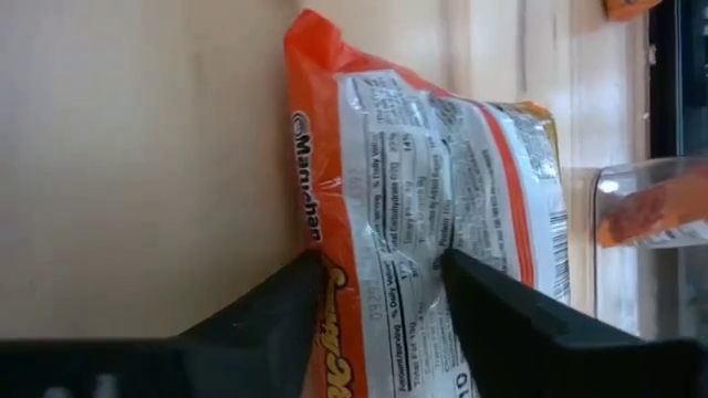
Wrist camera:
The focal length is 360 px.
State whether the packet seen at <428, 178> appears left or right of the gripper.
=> right
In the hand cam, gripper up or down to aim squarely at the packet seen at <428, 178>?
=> up
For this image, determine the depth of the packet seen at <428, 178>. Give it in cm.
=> approx. 9.8cm
